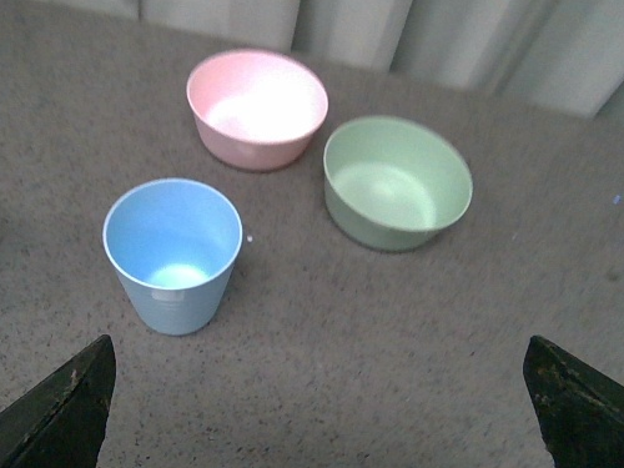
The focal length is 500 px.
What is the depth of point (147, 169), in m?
0.413
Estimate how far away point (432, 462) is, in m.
0.302
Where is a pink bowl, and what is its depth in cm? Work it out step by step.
Pixel: (257, 101)
Endpoints: (192, 110), (326, 110)
Apparent span = 326 - 192 = 134 px
True span ~ 11.5 cm
Distance = focal length * true span / apparent span = 500 * 11.5 / 134 = 42.9 cm
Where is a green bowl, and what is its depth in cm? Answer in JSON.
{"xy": [398, 182], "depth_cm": 43.7}
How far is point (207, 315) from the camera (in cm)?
31.4
